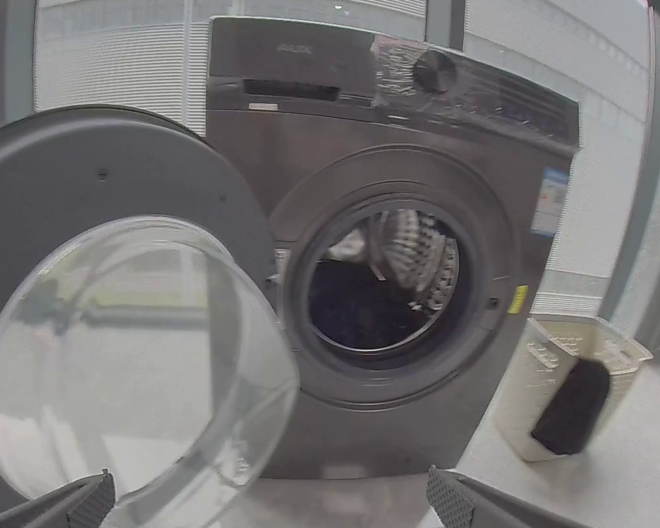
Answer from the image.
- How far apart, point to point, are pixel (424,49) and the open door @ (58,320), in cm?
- 50.8 centimetres.
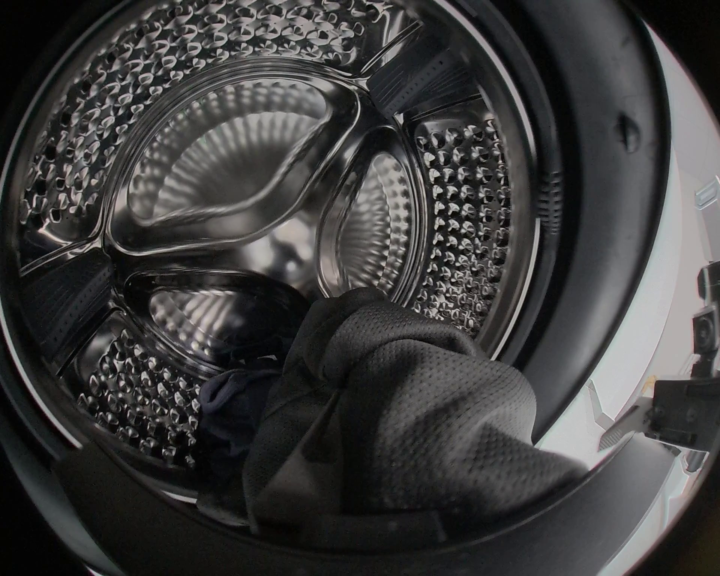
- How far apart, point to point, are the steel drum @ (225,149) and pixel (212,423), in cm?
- 30.1 centimetres.
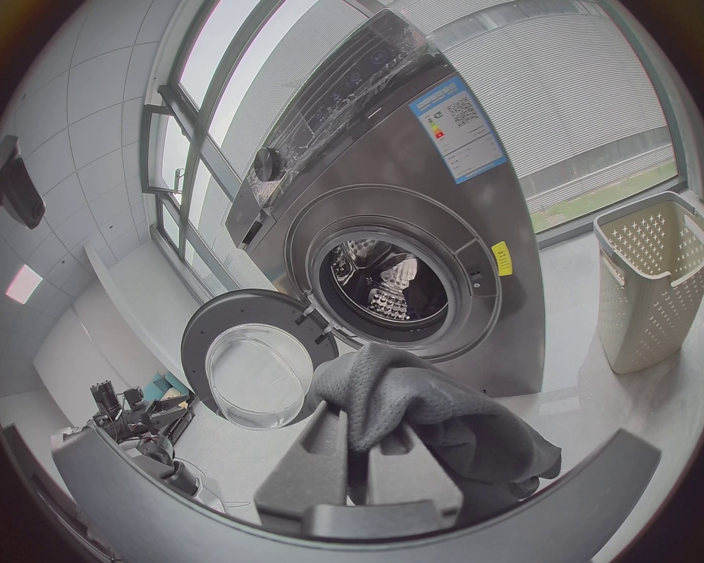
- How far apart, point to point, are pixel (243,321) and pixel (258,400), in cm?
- 24.0 centimetres.
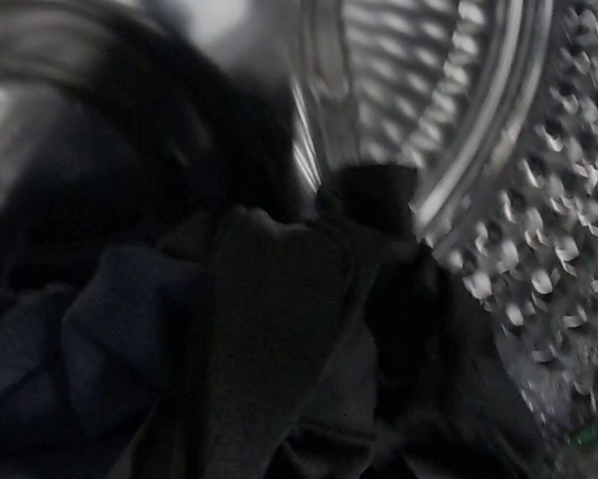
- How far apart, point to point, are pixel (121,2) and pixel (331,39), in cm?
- 9.5 centimetres.
